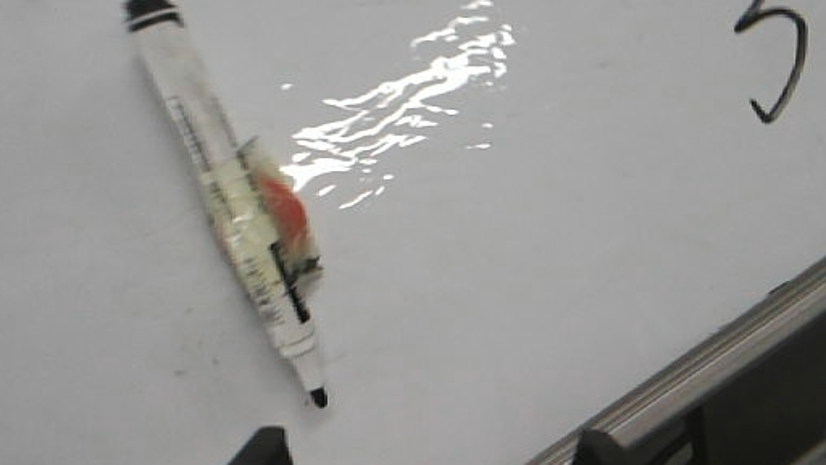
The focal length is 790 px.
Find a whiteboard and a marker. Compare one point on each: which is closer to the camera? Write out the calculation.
Whiteboard: at (499, 94), depth ≈ 27.7 cm
Marker: at (241, 220), depth ≈ 24.1 cm
Comparison: 24.1 < 27.7
Answer: marker
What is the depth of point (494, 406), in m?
0.30
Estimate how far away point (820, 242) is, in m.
0.32
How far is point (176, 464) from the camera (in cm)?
27.5
